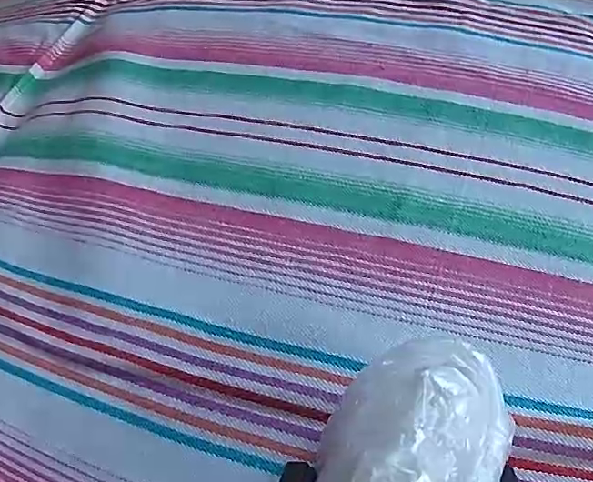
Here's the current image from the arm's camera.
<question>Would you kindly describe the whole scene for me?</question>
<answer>A white woven cloth with pink, green, blue, orange, purple and red stripes fills most of the view, with some folds near the upper left. At the bottom, right of centre, a rounded, pale, shiny shape pokes into the frame, with small dark parts on either side of it.</answer>
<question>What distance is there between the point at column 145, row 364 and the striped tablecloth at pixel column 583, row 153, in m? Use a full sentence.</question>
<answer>The vector from the point at column 145, row 364 to the striped tablecloth at pixel column 583, row 153 has a length of 0.152 metres.</answer>
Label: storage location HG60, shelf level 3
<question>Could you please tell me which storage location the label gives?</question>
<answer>HG60</answer>
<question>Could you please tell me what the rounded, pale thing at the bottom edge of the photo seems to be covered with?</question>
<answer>It seems to be covered with clear, crinkled plastic.</answer>
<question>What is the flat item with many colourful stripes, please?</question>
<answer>A striped cloth</answer>
